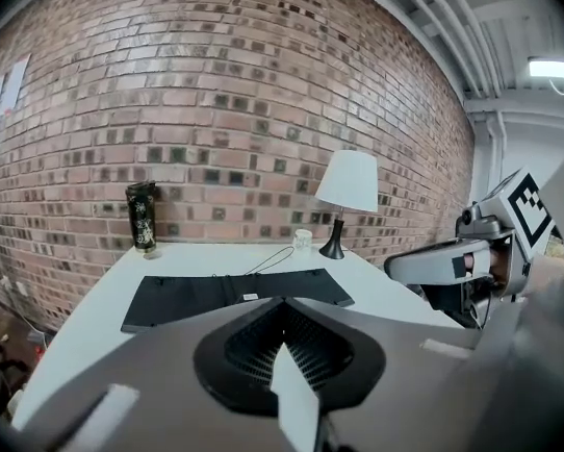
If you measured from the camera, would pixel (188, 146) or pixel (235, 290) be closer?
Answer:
Pixel (235, 290).
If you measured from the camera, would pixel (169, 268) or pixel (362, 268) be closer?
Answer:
Pixel (169, 268).
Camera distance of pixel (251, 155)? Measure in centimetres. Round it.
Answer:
48 cm.
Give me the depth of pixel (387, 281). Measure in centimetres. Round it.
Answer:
42 cm.
